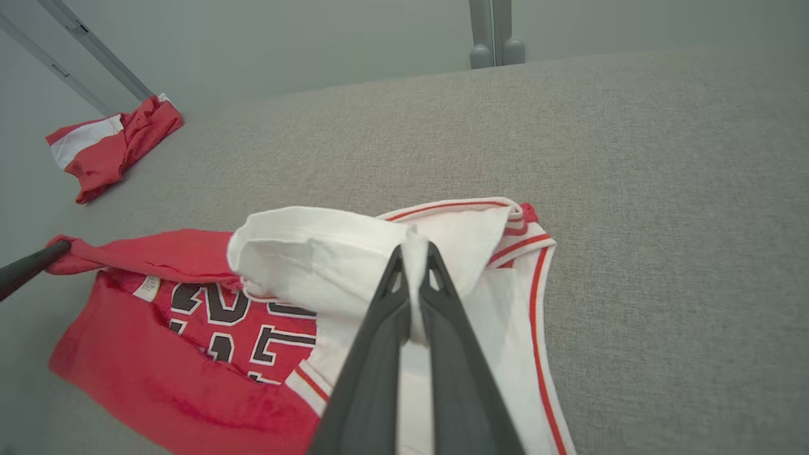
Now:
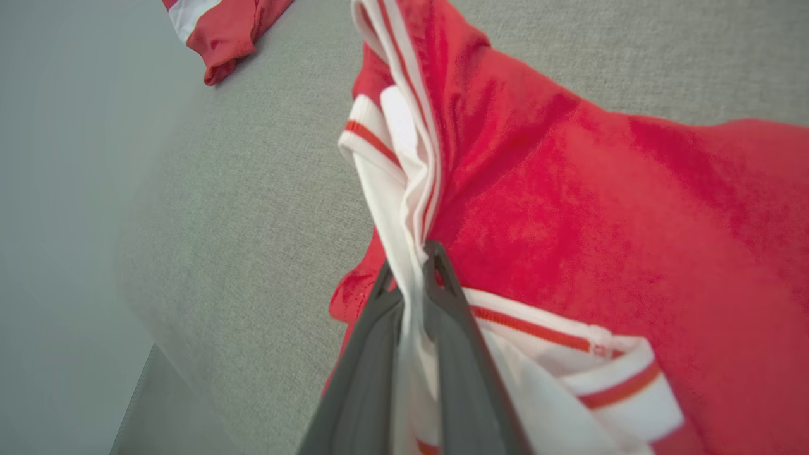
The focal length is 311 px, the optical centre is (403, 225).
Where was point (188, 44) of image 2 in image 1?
[66, 170]
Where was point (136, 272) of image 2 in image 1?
out of view
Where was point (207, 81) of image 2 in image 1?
[79, 201]
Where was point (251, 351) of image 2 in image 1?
[85, 399]
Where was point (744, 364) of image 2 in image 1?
[309, 327]
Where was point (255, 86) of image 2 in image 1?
[117, 205]
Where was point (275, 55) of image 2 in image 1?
[136, 183]
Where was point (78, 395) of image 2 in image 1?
out of view
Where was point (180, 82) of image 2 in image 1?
[56, 194]
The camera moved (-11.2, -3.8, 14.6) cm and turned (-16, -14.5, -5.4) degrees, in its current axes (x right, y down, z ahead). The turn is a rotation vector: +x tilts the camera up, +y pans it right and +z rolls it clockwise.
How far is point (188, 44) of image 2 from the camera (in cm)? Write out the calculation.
In image 1: (66, 170)
Lens distortion: too large to triangulate
Estimated depth ≈ 39.1 cm
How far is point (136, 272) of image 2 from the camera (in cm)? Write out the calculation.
In image 1: out of view, so can't triangulate
Estimated depth ≈ 32.2 cm
